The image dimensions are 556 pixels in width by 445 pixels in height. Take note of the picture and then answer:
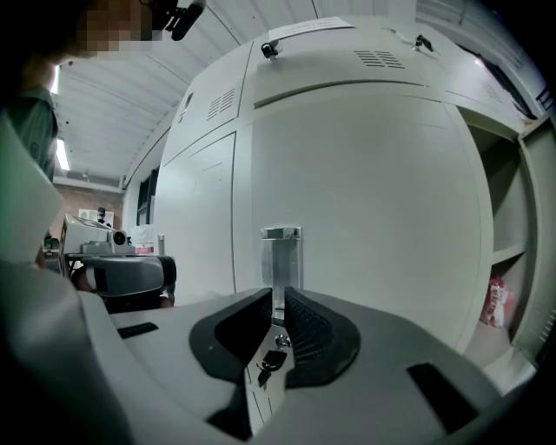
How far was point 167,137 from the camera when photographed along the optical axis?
0.283m

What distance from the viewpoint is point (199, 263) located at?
177 mm

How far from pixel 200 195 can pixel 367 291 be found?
0.239 metres

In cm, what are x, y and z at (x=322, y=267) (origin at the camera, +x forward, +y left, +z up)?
(11.2, -4.0, -4.0)

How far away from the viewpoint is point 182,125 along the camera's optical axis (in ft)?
0.810

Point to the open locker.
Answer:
[512, 253]

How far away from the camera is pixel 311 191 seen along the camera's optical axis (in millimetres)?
119

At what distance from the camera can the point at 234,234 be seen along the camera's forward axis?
0.151 metres

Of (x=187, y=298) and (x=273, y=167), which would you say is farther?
(x=187, y=298)

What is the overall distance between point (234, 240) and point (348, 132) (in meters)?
0.170

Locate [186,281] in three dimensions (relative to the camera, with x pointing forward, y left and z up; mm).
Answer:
(192, 162, -102)

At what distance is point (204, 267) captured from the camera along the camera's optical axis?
17.2cm

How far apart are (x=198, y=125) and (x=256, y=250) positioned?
0.917 feet

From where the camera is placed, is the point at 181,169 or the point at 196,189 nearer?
the point at 196,189

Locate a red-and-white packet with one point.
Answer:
(497, 304)

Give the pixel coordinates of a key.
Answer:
(271, 358)

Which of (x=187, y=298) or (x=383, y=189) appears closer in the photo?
(x=383, y=189)

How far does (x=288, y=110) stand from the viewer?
0.133 meters

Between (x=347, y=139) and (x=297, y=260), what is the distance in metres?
0.126

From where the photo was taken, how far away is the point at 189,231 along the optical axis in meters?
0.189
